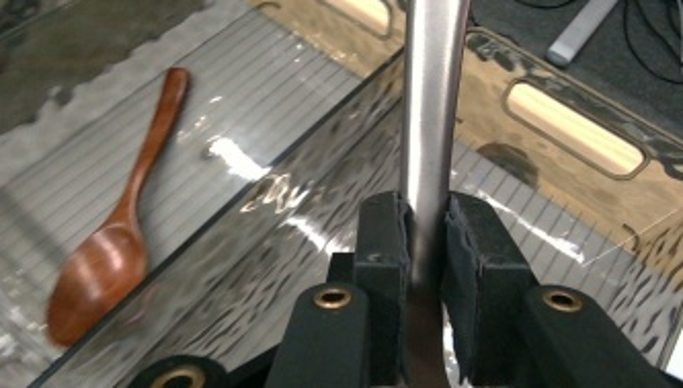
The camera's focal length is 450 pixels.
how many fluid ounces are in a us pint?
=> 16 fluid ounces
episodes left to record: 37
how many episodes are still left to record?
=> 37 episodes
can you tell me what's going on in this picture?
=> a black gripper is holding a shiny metal bar-like object above a clear, ripply divided container, with a reddish-brown wooden spoon lying on the left.
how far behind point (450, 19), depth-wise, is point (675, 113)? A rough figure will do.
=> 1084 mm
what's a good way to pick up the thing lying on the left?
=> grab it around the middle of its thin handle, since the bowl end is wide and rounded.
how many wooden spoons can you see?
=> there's one wooden spoon.
